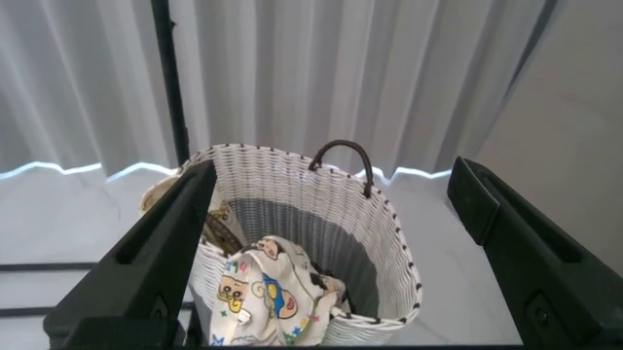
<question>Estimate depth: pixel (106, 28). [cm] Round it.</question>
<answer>around 103cm</answer>
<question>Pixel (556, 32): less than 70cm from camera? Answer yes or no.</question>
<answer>no</answer>
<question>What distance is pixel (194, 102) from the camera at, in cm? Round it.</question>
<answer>around 119cm</answer>
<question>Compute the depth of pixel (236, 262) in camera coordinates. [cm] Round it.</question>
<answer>around 35cm</answer>
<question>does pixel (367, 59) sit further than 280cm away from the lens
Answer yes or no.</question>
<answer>no</answer>
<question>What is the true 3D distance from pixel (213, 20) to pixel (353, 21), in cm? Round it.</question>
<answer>around 47cm</answer>
